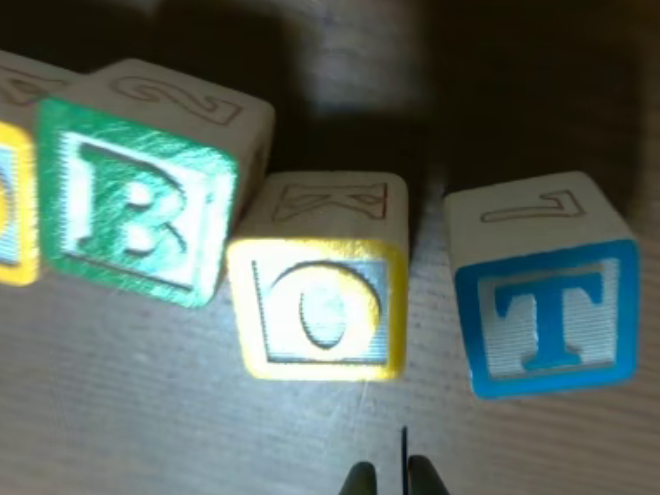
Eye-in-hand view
[request] With the gripper opened to 2 centimetres, will the block @ (542, 247) fit between the fingers?
[reply] No.
[request] Please report the distance between the lens and the block @ (542, 247). I need it in centimetres. Roughly is fine. Don't use digits.
[reply] Nine centimetres.
